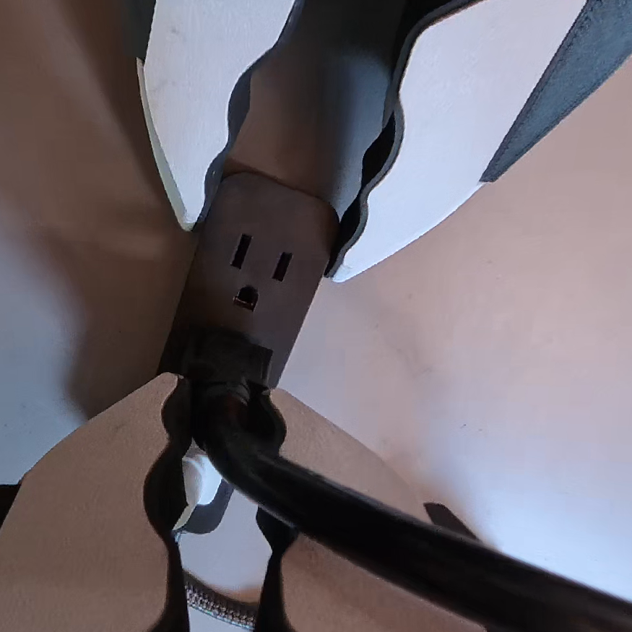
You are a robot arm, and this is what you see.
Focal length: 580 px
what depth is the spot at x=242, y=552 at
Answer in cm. Maybe 22.0 cm.
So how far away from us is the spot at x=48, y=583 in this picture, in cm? The spot at x=48, y=583 sits about 6.8 cm away.
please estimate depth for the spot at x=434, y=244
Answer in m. The spot at x=434, y=244 sits about 0.206 m away.
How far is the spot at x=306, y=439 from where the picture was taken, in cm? Approximately 10.6 cm.
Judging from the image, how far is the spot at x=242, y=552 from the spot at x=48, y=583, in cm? Estimated: 16.4 cm.
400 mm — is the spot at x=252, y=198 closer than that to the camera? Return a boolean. True
